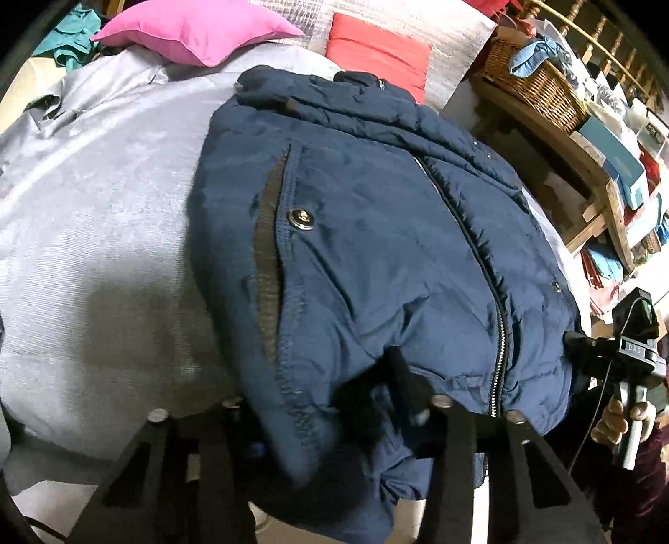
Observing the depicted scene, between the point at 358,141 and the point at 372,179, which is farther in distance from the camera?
the point at 358,141

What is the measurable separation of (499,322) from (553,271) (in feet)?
0.681

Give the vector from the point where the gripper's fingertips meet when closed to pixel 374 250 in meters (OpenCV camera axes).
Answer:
(0.022, -0.055, 0.008)

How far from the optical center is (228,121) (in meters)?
0.188

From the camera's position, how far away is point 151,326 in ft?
0.345

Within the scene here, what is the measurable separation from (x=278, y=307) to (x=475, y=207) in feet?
0.807

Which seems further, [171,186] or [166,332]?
[171,186]

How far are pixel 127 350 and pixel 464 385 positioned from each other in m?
0.183

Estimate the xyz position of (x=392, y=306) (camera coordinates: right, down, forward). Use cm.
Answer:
(2.9, 0.9, 12.5)

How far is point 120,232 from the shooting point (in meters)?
0.120

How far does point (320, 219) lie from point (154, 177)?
139mm

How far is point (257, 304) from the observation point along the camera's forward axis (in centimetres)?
9.8

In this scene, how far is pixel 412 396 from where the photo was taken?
81 mm

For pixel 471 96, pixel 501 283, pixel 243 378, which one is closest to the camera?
pixel 243 378

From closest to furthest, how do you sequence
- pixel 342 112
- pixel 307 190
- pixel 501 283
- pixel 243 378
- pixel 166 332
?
pixel 243 378
pixel 166 332
pixel 307 190
pixel 501 283
pixel 342 112

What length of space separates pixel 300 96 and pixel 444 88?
1024 millimetres

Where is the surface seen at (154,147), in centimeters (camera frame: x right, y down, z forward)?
(-16.3, -12.7, 16.4)

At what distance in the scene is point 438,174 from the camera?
0.846 feet

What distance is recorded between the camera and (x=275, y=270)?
108 millimetres

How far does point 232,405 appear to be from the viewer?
79mm

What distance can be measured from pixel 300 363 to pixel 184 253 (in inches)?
3.75

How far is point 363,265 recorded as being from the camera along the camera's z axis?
0.130 m

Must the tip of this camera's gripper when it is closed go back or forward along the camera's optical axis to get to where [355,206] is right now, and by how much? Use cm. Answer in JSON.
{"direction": "forward", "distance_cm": 2.6}

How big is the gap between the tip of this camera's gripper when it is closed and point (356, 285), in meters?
0.038

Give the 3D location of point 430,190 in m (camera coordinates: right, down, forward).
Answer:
(0.095, -0.096, 0.229)

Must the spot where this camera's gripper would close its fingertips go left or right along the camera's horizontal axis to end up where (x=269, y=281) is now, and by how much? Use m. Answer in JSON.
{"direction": "left", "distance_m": 0.027}

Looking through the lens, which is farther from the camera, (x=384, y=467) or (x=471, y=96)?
(x=471, y=96)
